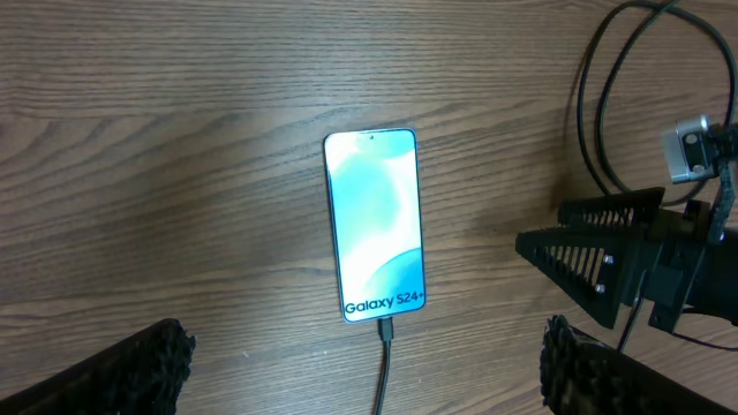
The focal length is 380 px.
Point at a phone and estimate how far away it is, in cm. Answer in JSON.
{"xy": [370, 156], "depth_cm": 30.0}
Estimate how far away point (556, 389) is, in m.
0.09
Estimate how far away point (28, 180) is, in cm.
25.0
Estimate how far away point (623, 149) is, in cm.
37.7
